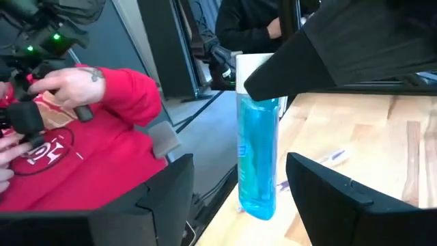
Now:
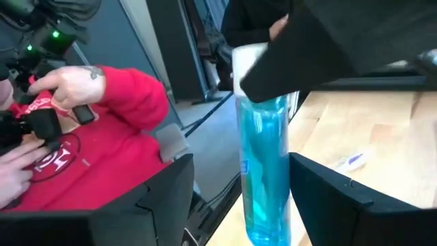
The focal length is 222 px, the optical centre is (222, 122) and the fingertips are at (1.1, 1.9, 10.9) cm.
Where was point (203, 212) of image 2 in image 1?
[199, 205]
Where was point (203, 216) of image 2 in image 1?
[200, 209]
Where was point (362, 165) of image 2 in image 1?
[345, 160]
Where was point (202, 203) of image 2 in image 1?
[198, 197]
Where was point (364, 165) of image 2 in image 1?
[347, 160]
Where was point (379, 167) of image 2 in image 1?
[359, 162]
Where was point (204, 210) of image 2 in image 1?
[200, 202]
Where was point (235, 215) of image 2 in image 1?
[230, 207]
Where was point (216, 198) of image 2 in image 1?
[211, 192]
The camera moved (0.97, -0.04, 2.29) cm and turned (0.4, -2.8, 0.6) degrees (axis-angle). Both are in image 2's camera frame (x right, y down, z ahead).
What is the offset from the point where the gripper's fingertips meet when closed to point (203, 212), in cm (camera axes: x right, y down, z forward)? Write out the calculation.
Match in image 1: (199, 205)
Lens distortion: small
Corrected for the turn = (199, 205) rotated by (-0.4, 2.8, -0.6) degrees = (211, 207)
Shift in x = 211 - 203 = 8 px, too small to triangulate
Estimated depth ≈ 29.6 cm
Right of the camera ≈ -2.7 cm
Down from the camera ≈ 12.1 cm
Offset = (right, down, depth) - fingertips = (-2.7, 12.1, 29.6) - (1.1, 1.9, 10.9) = (-3.8, 10.2, 18.7) cm
Would closing now pinch that exact spot? no
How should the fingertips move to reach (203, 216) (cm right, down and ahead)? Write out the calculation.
Match in image 1: (200, 209)
Lens distortion: small
Corrected for the turn = (200, 209) rotated by (-0.4, 2.8, -0.6) degrees = (212, 211)
Shift in x = 212 - 203 = 9 px, too small to triangulate
Estimated depth ≈ 29.5 cm
Right of the camera = (x - centre x) × depth / focal length = (203 - 222) × 29.5 / 222 = -2.5 cm
Down from the camera = (y - centre y) × depth / focal length = (216 - 122) × 29.5 / 222 = 12.5 cm
Offset = (right, down, depth) - fingertips = (-2.5, 12.5, 29.5) - (1.1, 1.9, 10.9) = (-3.6, 10.6, 18.6) cm
Would closing now pinch that exact spot? no
